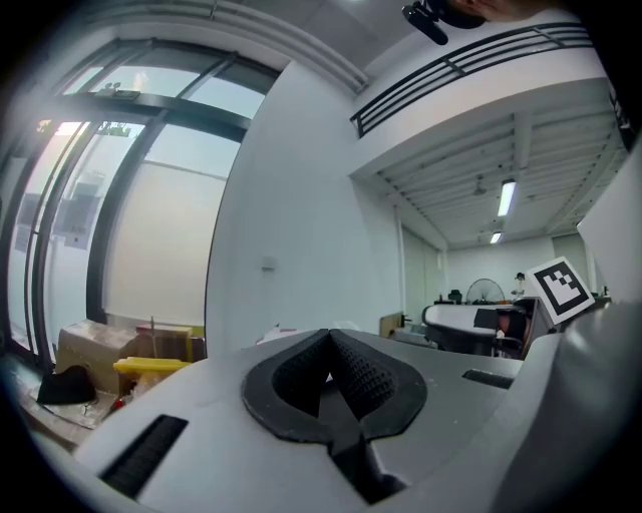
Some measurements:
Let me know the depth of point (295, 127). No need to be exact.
128 centimeters
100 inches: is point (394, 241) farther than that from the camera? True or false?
false
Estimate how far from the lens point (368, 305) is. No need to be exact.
162 centimeters
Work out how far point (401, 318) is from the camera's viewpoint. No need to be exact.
193 centimeters
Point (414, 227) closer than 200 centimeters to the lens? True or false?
false
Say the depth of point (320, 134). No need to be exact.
149 centimeters
